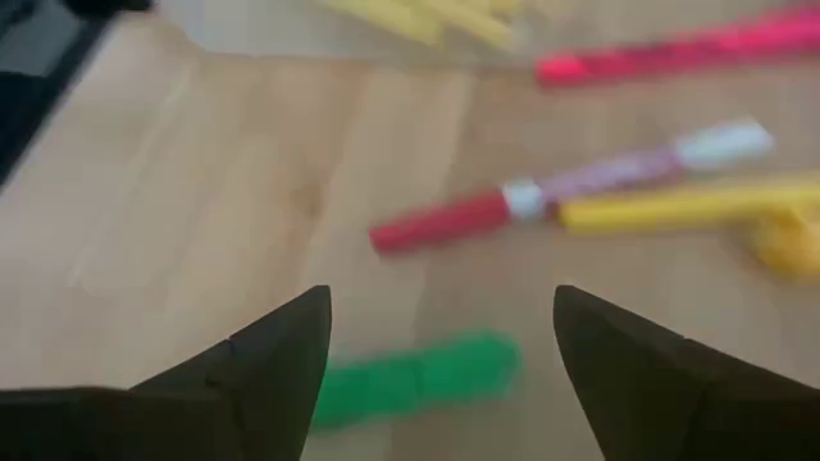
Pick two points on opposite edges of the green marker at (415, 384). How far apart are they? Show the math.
Real span ~ 1.6 cm
Edges: (409, 351), (420, 410)
Span in pixels = sqrt((420 - 409)**2 + (410 - 351)**2) = 60 px
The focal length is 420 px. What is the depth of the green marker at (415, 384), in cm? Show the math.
Depth = focal length * real span / span in pixels = 420 * 1.6 / 60 = 11.2 cm
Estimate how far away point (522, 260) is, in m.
0.13
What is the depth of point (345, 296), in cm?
13.5
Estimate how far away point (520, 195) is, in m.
0.13
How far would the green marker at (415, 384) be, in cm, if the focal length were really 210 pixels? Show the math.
Depth = focal length * real span / span in pixels = 210 * 1.6 / 60 = 5.6 cm
